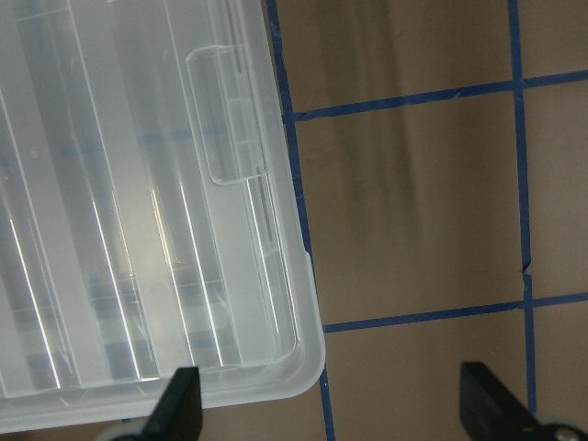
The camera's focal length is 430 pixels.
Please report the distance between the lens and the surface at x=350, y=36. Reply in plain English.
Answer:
The surface at x=350, y=36 is at a depth of 433 millimetres.
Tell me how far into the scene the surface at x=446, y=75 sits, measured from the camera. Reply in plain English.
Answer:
The surface at x=446, y=75 appears at a camera distance of 437 millimetres.
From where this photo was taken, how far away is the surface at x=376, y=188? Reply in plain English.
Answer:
The surface at x=376, y=188 lies at roughly 461 millimetres from the camera.
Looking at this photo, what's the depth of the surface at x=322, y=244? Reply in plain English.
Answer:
From where the picture was taken, the surface at x=322, y=244 is about 474 millimetres away.
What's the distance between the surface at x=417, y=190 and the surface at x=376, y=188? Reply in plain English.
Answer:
The direct distance between the surface at x=417, y=190 and the surface at x=376, y=188 works out to 44 millimetres.
